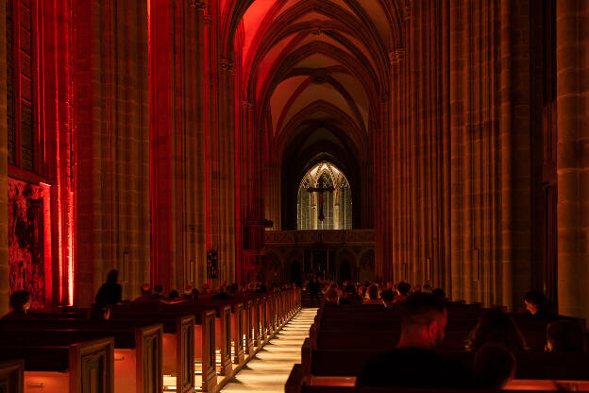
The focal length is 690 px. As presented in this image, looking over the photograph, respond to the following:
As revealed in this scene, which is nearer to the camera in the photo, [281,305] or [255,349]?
[255,349]

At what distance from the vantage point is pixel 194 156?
20.3 meters

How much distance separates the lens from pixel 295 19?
34.6 meters

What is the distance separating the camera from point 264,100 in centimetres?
3891

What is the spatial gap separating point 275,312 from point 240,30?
19571 millimetres

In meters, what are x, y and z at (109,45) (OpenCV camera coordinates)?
(-3.66, -2.99, 13.73)

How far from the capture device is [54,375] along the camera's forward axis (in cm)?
502

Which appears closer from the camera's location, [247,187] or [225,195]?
[225,195]

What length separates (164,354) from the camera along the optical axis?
8.42 meters

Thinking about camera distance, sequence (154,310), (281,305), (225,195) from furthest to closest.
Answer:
(225,195) → (281,305) → (154,310)

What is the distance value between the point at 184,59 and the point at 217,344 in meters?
10.8

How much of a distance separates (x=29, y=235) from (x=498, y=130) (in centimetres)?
860

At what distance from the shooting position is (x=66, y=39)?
44.2ft

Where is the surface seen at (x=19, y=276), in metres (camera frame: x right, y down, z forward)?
(-4.69, 1.36, 11.80)

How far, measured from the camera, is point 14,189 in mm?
11820

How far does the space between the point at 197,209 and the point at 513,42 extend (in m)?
11.1

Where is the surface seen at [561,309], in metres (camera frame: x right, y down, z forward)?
(3.06, 1.29, 7.93)

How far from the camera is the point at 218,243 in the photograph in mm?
25312

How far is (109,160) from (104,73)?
1.74 meters

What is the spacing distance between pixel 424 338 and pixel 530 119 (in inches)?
384

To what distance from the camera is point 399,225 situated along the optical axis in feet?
82.4

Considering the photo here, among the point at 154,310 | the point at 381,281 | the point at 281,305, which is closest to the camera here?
the point at 154,310

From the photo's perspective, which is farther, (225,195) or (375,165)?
(375,165)
